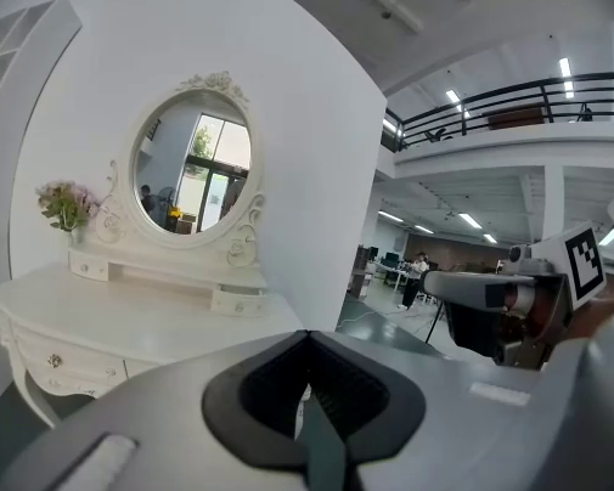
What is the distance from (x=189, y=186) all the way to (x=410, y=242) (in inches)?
240.35

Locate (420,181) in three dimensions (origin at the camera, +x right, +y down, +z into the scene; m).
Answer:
(2.071, -1.174, 2.958)

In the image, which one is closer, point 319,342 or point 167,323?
point 319,342

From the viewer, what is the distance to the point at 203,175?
63.8 cm

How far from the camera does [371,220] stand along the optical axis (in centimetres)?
434.6

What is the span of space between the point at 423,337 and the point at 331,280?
294.1 cm

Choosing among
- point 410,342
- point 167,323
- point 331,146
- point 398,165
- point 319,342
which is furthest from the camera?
point 398,165

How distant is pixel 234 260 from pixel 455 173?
312.6 centimetres

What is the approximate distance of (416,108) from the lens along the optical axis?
3597 millimetres

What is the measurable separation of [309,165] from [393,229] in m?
5.10

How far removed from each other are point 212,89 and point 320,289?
3.365 feet

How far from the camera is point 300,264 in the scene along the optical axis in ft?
2.85

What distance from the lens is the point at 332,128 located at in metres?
0.82

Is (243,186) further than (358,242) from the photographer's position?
No

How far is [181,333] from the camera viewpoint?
1.212ft

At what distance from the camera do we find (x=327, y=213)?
892 mm

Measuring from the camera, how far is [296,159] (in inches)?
30.30

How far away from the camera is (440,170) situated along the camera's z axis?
2.34 m

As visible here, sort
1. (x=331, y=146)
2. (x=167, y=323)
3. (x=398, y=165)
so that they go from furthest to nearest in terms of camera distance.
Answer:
1. (x=398, y=165)
2. (x=331, y=146)
3. (x=167, y=323)

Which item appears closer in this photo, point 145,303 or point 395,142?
point 145,303

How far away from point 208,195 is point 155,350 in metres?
0.56

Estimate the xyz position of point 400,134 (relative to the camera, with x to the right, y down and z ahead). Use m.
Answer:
(1.925, -2.296, 3.202)

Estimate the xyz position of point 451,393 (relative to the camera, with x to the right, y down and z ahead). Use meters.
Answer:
(0.046, 0.047, 0.039)
